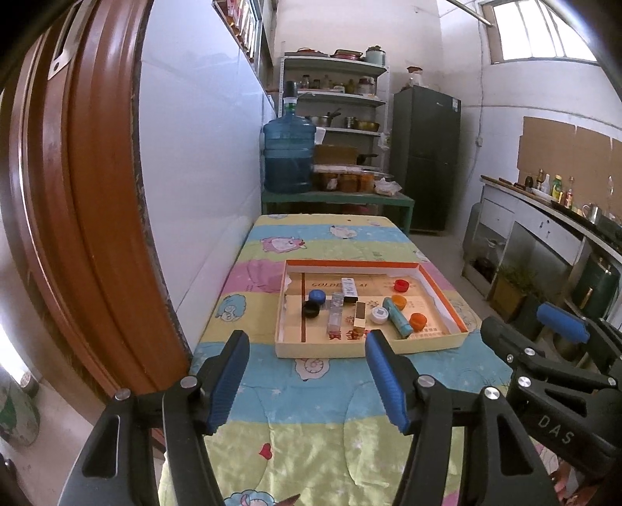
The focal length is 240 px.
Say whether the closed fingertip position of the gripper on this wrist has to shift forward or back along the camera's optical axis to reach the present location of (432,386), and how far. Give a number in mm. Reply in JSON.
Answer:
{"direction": "back", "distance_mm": 62}

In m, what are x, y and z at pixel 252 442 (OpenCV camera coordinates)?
(-0.059, 0.181, 0.203)

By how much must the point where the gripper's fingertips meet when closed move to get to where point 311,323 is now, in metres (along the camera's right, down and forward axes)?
(0.006, 0.046, 0.239)

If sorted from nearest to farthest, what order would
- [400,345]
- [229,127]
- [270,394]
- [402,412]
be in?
[402,412], [270,394], [400,345], [229,127]

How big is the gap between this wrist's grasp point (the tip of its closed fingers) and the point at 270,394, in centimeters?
17.7

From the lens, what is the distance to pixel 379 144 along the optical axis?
6.305 feet

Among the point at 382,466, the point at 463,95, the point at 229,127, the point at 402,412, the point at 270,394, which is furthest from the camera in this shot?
the point at 463,95

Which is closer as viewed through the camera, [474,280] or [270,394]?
[270,394]

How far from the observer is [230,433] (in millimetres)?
208

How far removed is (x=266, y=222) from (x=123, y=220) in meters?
0.645

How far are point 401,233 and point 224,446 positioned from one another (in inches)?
29.65

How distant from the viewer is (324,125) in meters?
1.902

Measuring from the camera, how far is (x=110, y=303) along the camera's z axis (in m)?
0.153

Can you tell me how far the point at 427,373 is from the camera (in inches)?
11.11

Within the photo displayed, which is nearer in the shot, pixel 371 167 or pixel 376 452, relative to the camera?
pixel 376 452

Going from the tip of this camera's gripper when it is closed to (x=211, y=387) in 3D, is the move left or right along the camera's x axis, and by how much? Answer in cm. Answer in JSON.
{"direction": "left", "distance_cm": 3.3}

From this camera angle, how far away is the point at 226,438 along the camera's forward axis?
7.96 inches

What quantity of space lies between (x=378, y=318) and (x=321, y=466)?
9.50 inches

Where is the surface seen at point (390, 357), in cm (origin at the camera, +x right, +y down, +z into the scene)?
(3.4, 3.5, 9.0)

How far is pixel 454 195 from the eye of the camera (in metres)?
2.098

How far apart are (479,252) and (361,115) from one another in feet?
5.760

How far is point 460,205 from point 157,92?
8.575 feet

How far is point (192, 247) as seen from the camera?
1.058 ft

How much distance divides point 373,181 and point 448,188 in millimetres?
1381

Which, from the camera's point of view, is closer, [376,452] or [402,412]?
[402,412]

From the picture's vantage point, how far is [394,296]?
1.349ft

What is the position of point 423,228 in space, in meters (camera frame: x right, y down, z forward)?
(1.177, -0.447, 2.218)
